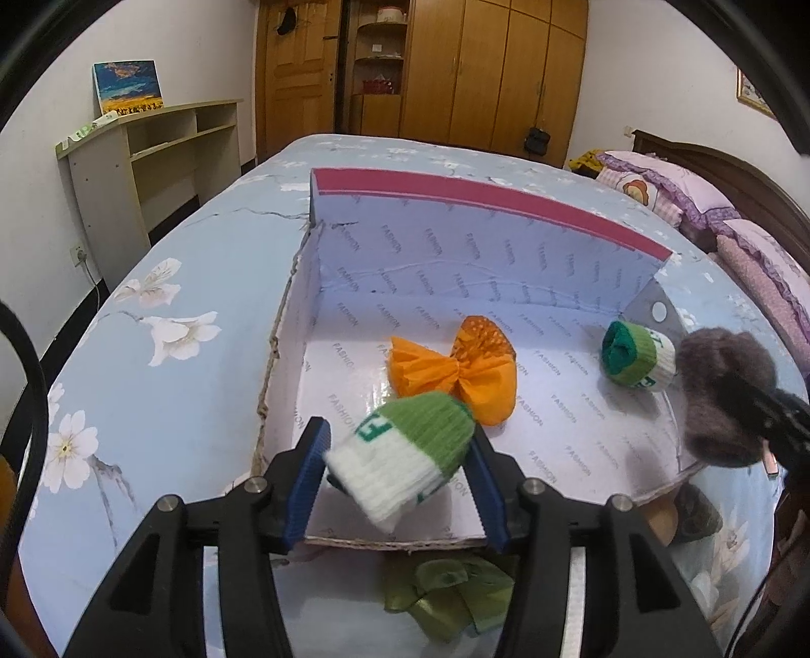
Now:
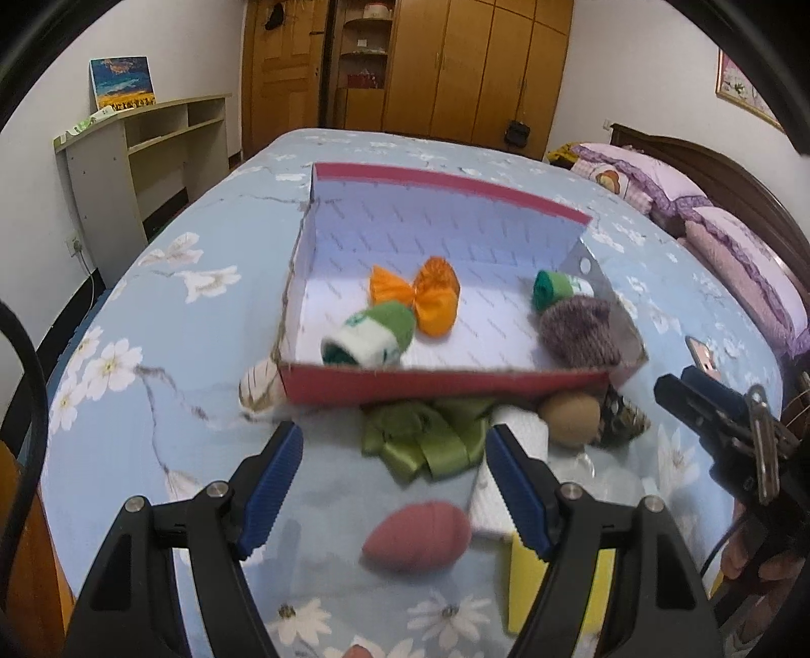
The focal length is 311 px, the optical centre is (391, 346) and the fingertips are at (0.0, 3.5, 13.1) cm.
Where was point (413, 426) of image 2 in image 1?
[456, 579]
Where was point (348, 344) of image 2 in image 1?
[361, 488]
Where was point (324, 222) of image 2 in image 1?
[331, 254]
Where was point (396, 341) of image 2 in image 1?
[438, 471]
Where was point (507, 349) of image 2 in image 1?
[577, 439]
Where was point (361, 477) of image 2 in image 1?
[384, 636]
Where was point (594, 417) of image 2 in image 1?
[672, 527]
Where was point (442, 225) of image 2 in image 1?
[493, 258]
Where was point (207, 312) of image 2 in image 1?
[174, 381]
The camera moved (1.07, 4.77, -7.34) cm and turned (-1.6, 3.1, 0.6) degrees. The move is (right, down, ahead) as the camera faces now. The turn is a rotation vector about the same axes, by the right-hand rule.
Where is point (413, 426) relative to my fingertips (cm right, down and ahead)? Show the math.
Same point in image 1: (456, 579)
Lens distortion: too large to triangulate
Depth by eye ≈ 17.8 cm
Right of the camera ≈ 1.3 cm
Down from the camera ≈ 4.8 cm
Offset = (right, down, depth) − fingertips = (1.3, 4.8, 17.8) − (0.0, 3.5, 13.1) = (1.3, 1.3, 4.7) cm
Between the fingers? no
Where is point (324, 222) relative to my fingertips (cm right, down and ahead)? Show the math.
Same point in image 1: (331, 254)
Lens distortion: too large to triangulate
Depth by eye ≈ 26.0 cm
Right of the camera ≈ -6.0 cm
Down from the camera ≈ -11.2 cm
Offset = (right, down, depth) − fingertips = (-6.0, -11.2, 26.0) − (0.0, 3.5, 13.1) = (-6.0, -14.7, 12.9) cm
Between the fingers? no
